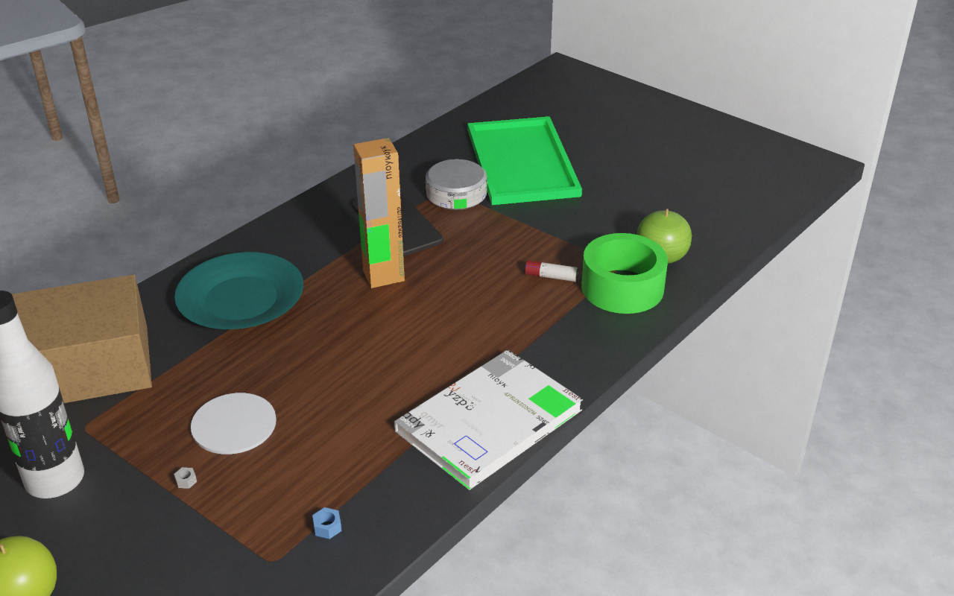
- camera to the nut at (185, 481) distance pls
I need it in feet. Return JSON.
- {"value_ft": 3.8}
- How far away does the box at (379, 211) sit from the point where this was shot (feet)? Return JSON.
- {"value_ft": 4.5}
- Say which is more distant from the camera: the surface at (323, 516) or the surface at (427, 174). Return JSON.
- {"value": "surface at (427, 174)"}
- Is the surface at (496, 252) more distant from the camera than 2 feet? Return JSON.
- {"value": true}
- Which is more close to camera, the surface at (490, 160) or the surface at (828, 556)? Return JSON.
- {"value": "surface at (490, 160)"}
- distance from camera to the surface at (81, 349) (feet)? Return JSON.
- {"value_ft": 4.0}
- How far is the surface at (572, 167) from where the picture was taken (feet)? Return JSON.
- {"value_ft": 5.3}
